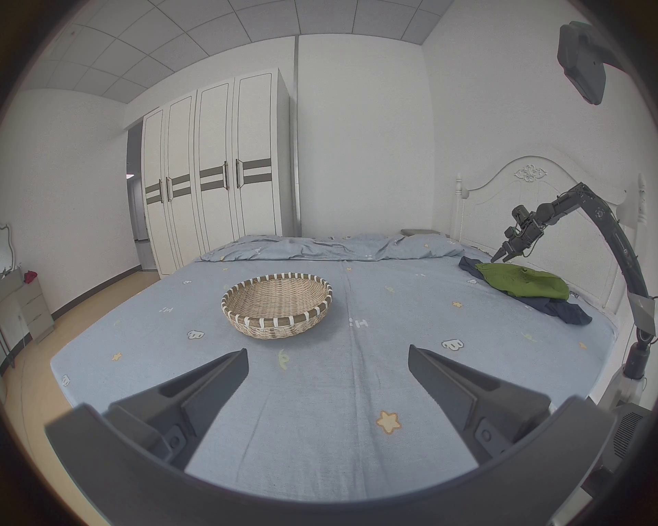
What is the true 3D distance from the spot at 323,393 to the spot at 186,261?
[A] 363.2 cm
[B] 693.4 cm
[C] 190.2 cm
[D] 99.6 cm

[C]

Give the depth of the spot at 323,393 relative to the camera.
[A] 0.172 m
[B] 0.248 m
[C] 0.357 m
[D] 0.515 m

[B]

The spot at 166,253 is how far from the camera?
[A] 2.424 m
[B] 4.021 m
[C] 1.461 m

[C]

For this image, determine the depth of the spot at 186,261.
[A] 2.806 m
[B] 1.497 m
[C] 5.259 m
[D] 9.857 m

[B]

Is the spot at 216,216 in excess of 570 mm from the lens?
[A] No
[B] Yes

[B]

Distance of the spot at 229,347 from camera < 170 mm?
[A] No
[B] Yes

[A]

